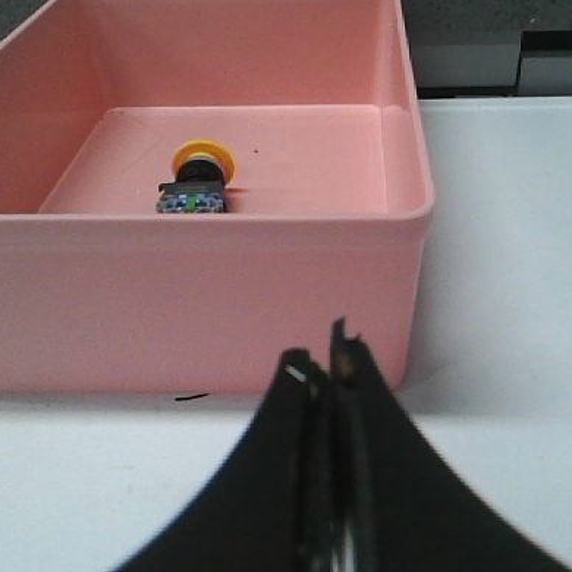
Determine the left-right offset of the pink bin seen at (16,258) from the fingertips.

Estimate: 11.7 centimetres left.

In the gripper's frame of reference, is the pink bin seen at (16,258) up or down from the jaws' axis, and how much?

It's 4.5 centimetres down.

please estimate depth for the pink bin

I'd estimate 27.6 centimetres.

